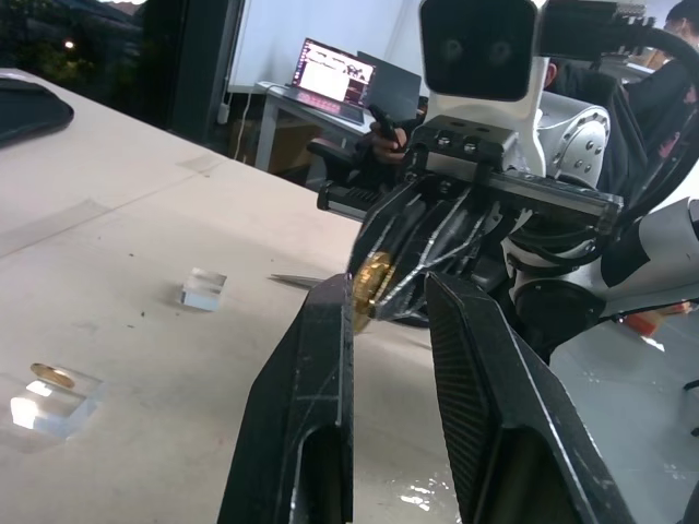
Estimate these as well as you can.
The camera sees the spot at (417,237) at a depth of 13.3 centimeters.
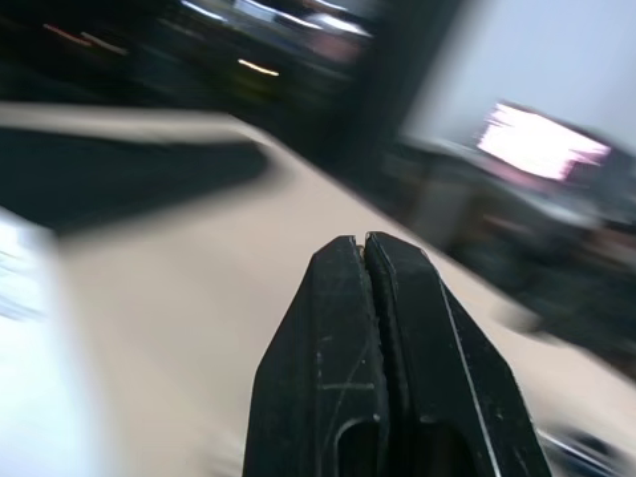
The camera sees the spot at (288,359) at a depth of 6.5 centimeters.
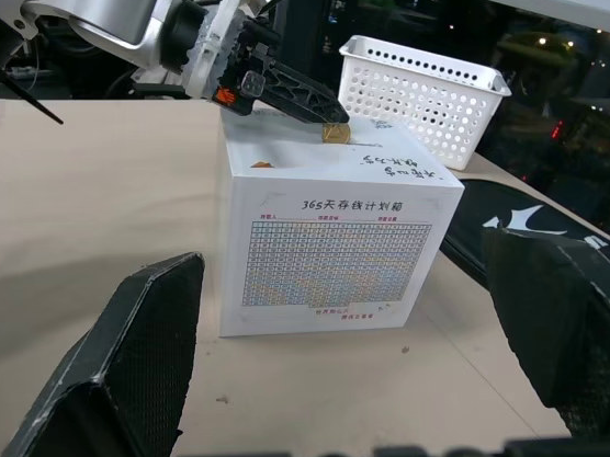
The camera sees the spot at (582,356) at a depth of 6.9 centimeters.
